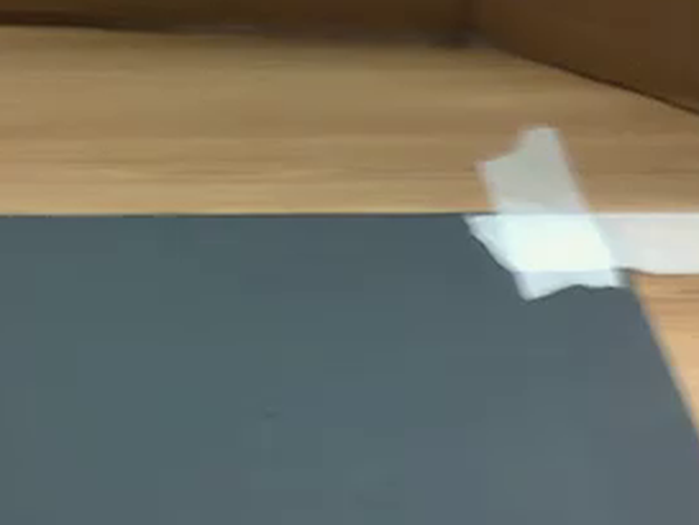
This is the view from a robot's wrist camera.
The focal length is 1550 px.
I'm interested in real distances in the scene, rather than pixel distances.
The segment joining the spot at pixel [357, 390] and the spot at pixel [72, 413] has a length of 0.079m.
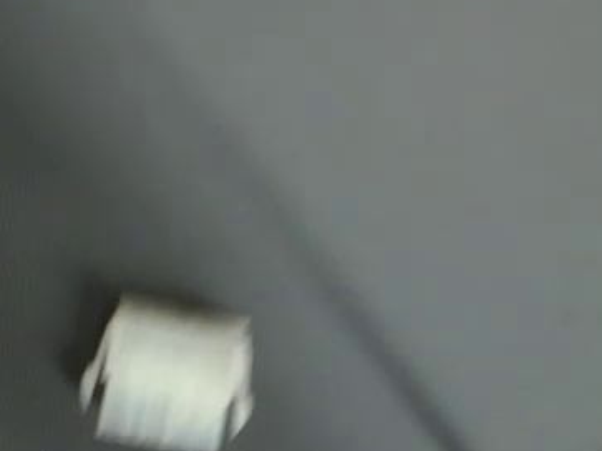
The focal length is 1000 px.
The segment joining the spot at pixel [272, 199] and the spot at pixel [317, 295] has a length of 0.021m.
